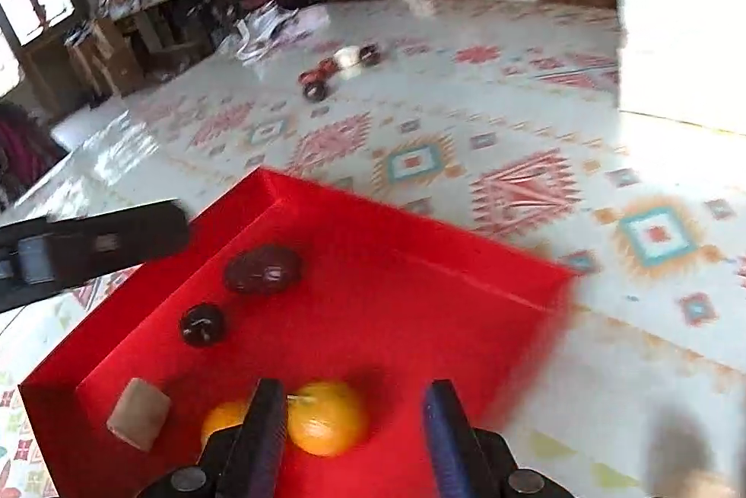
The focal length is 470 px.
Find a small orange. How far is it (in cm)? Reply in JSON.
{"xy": [327, 419], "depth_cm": 18.0}
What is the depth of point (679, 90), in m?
0.272
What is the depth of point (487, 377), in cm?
20.3
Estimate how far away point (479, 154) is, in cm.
32.9
